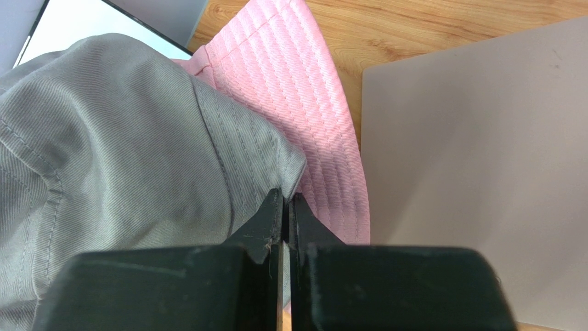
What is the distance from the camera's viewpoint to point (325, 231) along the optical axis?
0.09m

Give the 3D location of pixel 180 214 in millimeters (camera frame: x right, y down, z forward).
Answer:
(-52, 24, 141)

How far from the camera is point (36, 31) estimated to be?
44.0 cm

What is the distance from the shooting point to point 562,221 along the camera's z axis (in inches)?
8.33

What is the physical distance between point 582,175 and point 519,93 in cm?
7.8

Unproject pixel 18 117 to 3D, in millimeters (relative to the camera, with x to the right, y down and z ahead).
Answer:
(-112, -19, 121)

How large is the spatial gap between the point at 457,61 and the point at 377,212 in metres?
0.16

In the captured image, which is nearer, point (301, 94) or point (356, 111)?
point (301, 94)

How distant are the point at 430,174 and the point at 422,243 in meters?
0.06

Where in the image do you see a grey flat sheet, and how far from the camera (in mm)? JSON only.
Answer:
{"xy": [476, 172], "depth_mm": 249}

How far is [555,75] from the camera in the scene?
0.23 m

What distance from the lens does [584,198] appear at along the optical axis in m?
0.21

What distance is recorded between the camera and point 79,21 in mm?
437

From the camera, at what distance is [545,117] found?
232 millimetres

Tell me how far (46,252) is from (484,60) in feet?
1.11

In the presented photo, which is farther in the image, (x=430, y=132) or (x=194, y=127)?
(x=430, y=132)

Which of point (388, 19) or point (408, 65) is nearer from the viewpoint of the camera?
point (408, 65)

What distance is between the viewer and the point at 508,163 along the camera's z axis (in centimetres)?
23.8

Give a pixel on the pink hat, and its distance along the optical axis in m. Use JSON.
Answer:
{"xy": [310, 96], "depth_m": 0.139}
